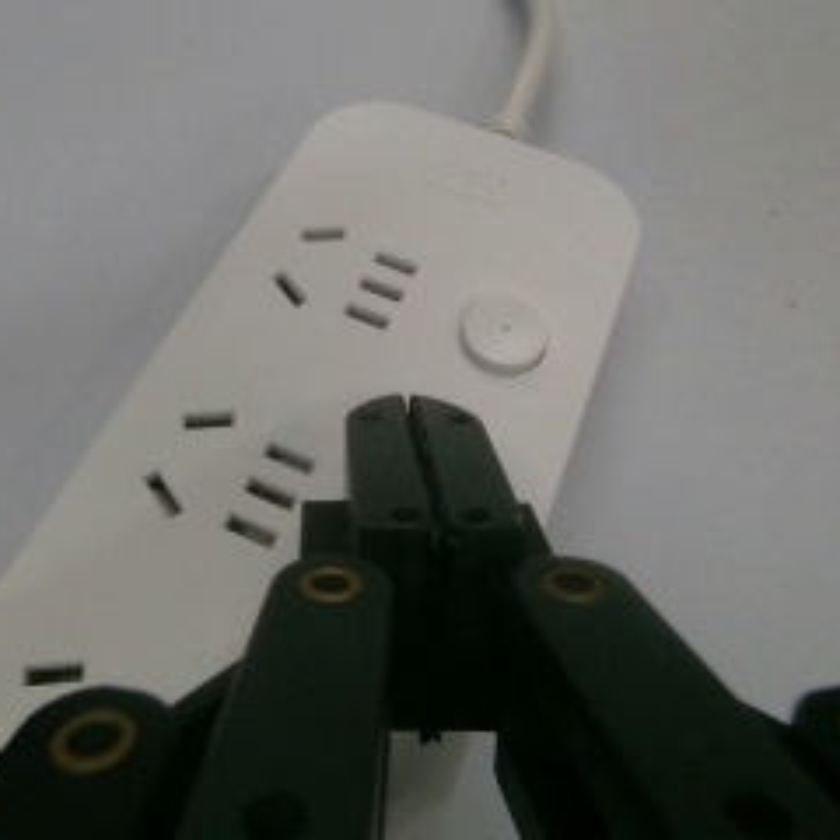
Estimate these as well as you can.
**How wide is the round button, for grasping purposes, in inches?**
0.6 inches.

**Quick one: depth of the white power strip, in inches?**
5.2 inches.

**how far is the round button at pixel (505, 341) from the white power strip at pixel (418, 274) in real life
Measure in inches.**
0.8 inches.

